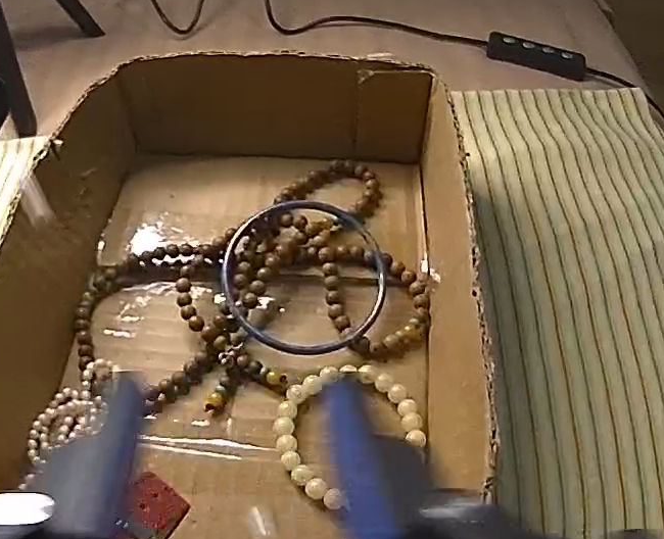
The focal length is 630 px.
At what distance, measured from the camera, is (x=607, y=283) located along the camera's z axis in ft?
0.91

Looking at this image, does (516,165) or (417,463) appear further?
(516,165)

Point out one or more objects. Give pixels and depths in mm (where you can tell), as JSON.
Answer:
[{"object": "brown bead necklace", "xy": [187, 263]}, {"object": "dark bangle", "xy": [305, 280]}, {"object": "shallow cardboard box", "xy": [270, 100], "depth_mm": 296}, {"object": "cream bead bracelet", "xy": [288, 411]}]

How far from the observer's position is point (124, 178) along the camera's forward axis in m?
0.31

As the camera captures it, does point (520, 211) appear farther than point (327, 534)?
Yes

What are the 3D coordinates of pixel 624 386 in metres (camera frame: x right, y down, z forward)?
(0.127, 0.051, 0.248)

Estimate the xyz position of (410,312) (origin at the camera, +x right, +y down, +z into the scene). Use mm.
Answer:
(33, 18, 265)

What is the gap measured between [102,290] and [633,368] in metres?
0.24

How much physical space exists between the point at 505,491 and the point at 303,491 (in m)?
0.08

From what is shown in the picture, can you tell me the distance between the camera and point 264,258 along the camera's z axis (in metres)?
0.27

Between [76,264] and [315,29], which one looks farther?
[315,29]

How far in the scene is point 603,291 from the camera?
0.27 metres

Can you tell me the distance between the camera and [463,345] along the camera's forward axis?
212 mm

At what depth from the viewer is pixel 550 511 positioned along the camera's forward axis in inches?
8.55

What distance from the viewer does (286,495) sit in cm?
21.8

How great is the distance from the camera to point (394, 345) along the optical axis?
0.830 ft

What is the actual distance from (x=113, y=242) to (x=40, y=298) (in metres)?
0.06

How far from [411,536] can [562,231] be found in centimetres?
24.5
